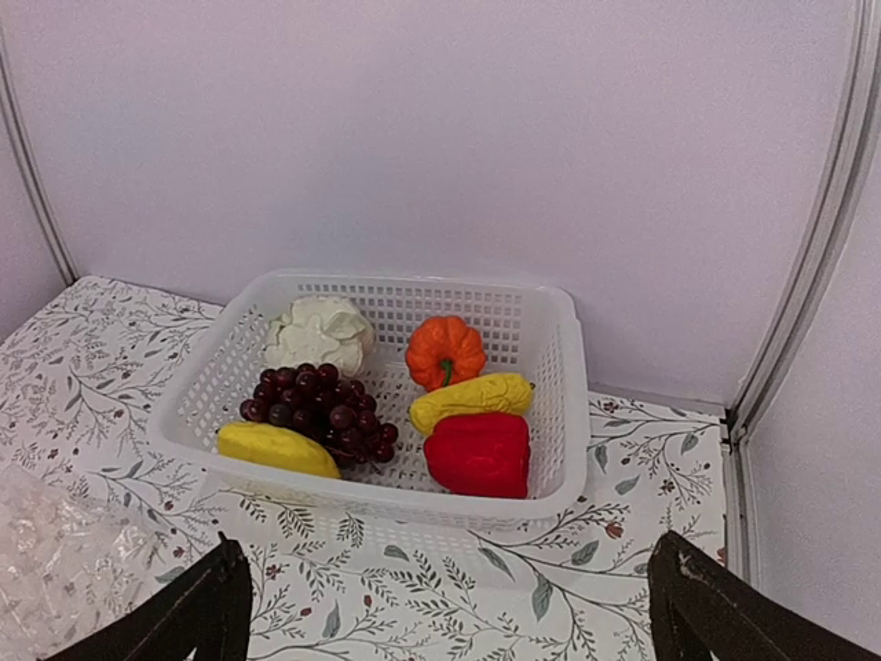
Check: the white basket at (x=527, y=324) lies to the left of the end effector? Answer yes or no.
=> No.
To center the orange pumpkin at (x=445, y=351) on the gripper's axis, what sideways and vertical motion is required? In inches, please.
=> Shift 0.1 inches right and 5.0 inches down.
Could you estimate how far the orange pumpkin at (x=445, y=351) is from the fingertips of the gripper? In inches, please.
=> Around 14.1 inches to the orange pumpkin at (x=445, y=351).
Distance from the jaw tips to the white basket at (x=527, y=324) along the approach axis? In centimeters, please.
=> About 37.7 centimeters along the axis.
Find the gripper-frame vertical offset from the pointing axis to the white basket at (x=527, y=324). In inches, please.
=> The gripper should go 4.6 inches down.
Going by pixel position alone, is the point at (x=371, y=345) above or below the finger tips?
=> The point at (x=371, y=345) appears above the finger tips in the 2D image.
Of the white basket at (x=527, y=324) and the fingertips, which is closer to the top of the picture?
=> The white basket at (x=527, y=324) is nearer the top of the picture than the fingertips.
